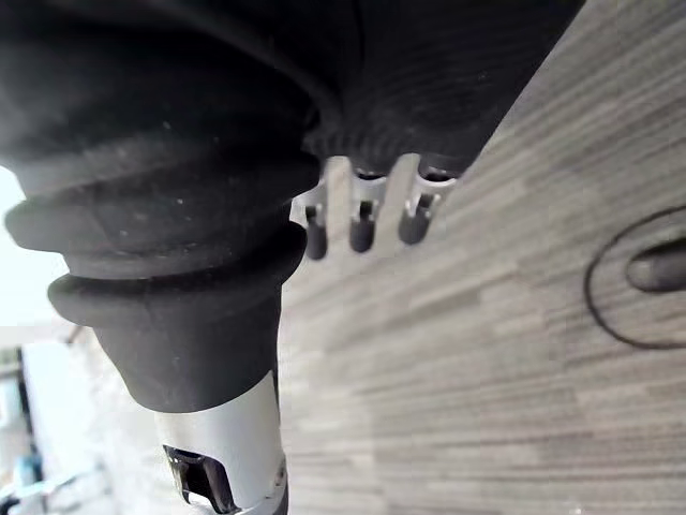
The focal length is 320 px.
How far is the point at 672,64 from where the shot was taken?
385 mm

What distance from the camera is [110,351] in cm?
10.7

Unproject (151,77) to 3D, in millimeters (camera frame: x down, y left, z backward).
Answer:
(-41, 39, -69)

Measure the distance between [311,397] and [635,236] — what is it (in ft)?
2.490

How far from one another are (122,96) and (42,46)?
0.049 meters

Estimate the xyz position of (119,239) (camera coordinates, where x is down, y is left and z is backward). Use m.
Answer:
(-0.008, 0.055, -0.083)

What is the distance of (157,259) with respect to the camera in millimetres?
89

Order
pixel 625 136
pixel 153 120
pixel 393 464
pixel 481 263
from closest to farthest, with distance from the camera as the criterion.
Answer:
1. pixel 153 120
2. pixel 625 136
3. pixel 481 263
4. pixel 393 464

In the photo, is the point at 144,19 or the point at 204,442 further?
the point at 204,442

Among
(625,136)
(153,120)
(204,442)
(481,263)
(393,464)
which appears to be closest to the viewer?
(153,120)

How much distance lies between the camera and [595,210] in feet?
1.502

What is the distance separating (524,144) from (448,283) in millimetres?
258

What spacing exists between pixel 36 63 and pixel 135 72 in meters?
0.053

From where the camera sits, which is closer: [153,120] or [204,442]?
[153,120]

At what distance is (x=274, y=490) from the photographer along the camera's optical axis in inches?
8.17

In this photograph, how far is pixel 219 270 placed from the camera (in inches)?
3.68

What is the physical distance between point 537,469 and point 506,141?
546 mm

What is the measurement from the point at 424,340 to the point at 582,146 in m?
0.409

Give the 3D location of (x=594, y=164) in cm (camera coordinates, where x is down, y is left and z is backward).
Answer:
(-14.8, -36.6, -45.3)

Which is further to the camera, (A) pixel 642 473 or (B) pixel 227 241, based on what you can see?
(A) pixel 642 473

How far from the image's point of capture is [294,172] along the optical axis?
0.094 m

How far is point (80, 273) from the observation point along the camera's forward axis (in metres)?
0.092

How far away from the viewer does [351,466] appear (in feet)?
2.665
